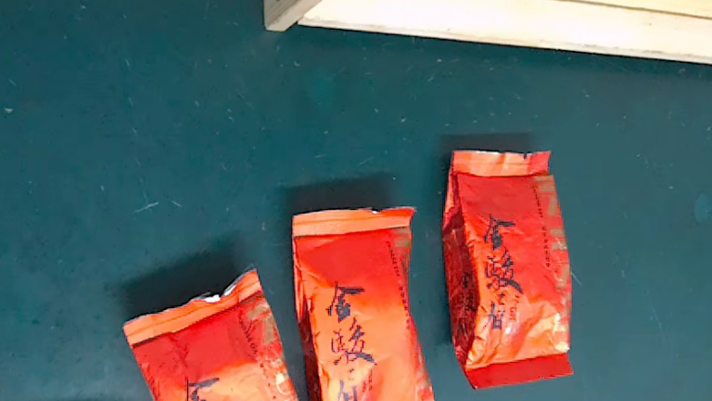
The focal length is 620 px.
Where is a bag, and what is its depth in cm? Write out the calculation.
Location: (510, 289)
Opposite edges: (446, 272), (567, 259)
Apparent span = √((567 − 446)² + (272 − 259)²) = 122 px
Real span ≈ 5.6 cm
Distance = focal length × real span / apparent span = 620 × 5.6 / 122 = 28.5 cm
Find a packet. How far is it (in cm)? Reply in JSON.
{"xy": [207, 346], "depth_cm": 23.7}
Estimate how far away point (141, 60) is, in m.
0.25
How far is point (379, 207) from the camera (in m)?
0.28
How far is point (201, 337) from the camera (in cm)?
23.9
